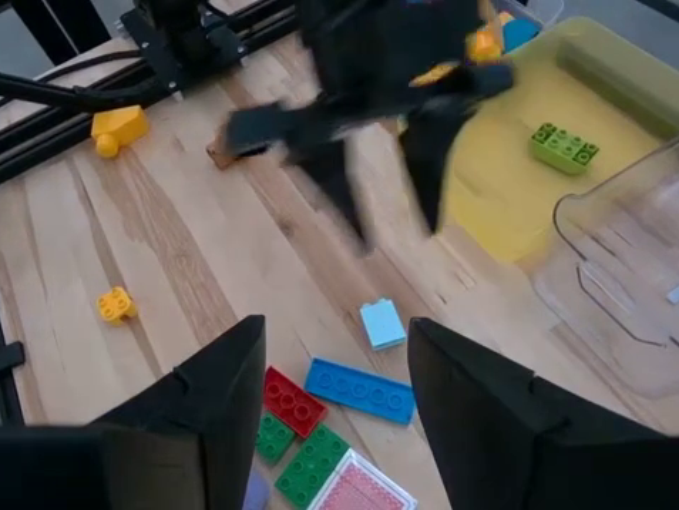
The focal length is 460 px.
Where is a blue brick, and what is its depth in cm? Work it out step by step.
Location: (346, 386)
Edge pixels: (356, 407), (367, 373)
Apparent size = sqrt((367 - 356)^2 + (407 - 373)^2) = 36 px
True size ≈ 3.1 cm
Depth = focal length * true size / apparent size = 460 * 3.1 / 36 = 39.6 cm
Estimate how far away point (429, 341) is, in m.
0.09
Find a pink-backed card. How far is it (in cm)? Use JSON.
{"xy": [366, 486], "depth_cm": 36.7}
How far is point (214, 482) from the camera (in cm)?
6.5
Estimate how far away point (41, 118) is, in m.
0.64
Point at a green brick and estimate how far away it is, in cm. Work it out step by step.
Location: (302, 479)
Edge pixels: (296, 456), (326, 478)
Apparent size = sqrt((326 - 296)^2 + (478 - 456)^2) = 37 px
True size ≈ 2.9 cm
Depth = focal length * true size / apparent size = 460 * 2.9 / 37 = 36.1 cm
